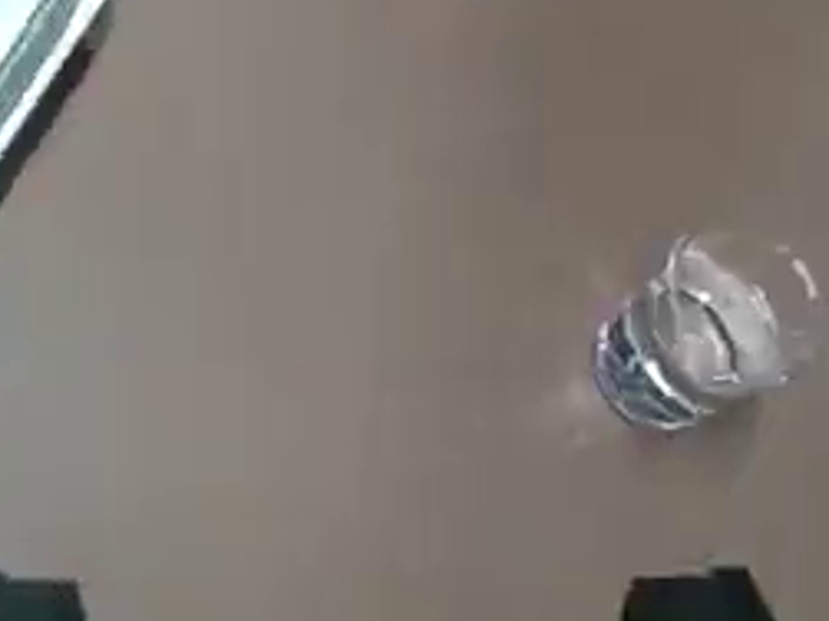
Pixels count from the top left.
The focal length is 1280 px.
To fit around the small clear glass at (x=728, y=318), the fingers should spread 47 millimetres.
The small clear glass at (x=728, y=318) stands 49 millimetres high.
